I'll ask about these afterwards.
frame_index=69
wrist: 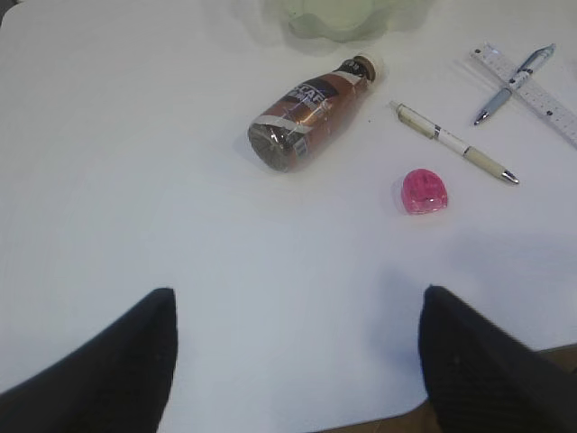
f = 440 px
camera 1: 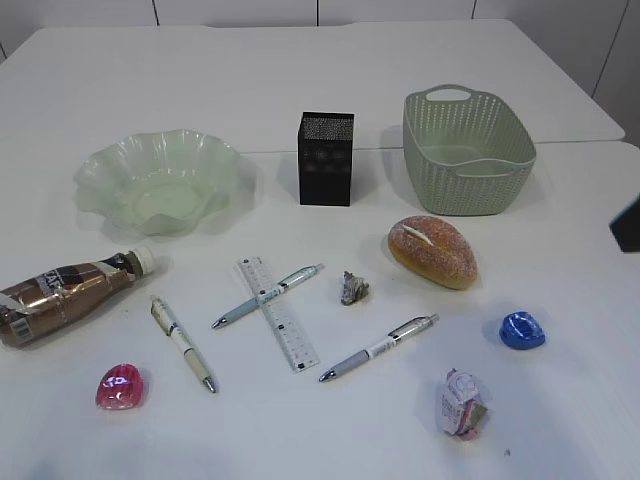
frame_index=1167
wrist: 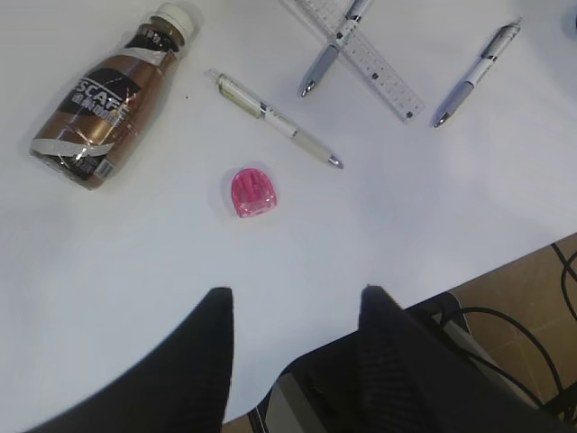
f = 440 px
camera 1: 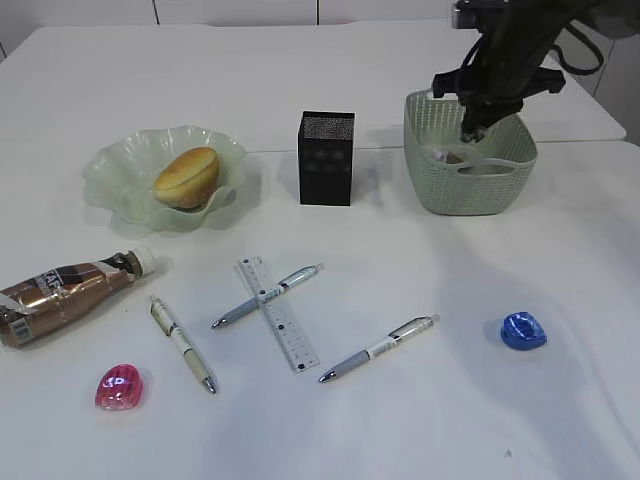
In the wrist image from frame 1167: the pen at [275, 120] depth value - 40.0 cm
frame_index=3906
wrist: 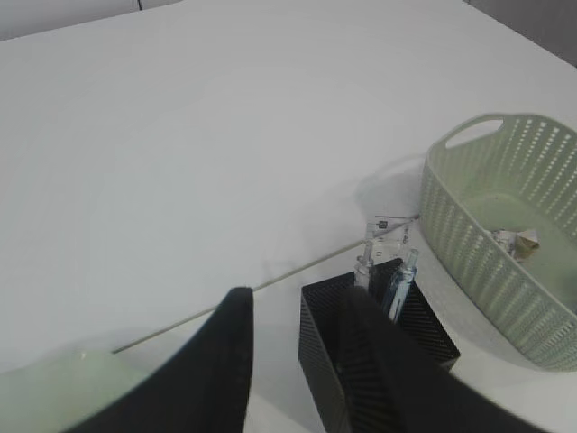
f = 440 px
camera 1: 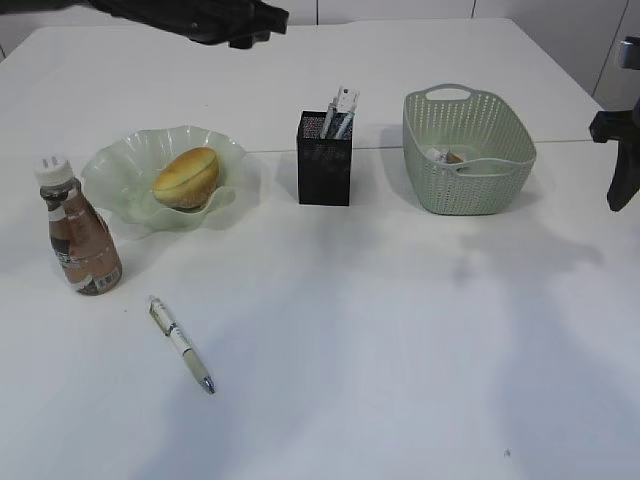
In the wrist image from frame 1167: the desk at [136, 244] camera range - 38.0 cm
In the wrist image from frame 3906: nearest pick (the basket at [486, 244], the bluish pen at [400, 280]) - The bluish pen
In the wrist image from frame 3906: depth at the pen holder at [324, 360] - 26.6 cm
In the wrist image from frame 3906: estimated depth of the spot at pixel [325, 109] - 57.4 cm
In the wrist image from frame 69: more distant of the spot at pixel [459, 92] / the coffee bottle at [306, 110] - The spot at pixel [459, 92]
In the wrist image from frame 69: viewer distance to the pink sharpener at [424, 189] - 40.6 cm
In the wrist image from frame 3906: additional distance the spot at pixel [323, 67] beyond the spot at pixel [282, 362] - 27.9 cm
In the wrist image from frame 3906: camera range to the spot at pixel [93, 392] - 30.7 cm
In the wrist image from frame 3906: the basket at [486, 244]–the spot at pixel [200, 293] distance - 24.1 cm
